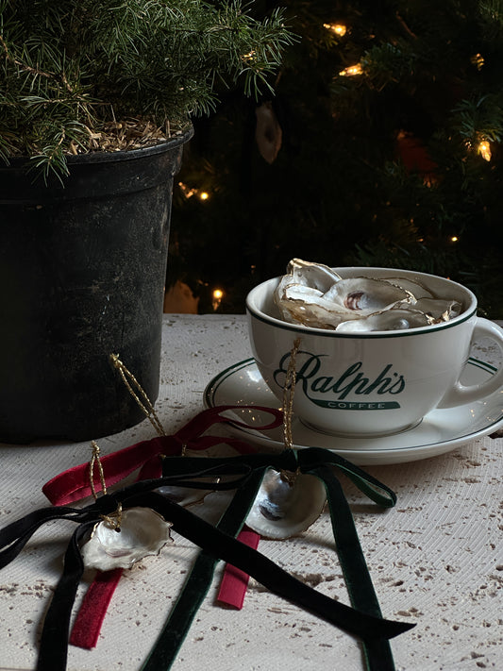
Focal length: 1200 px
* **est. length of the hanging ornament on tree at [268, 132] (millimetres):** 60
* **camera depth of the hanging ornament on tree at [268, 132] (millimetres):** 1205
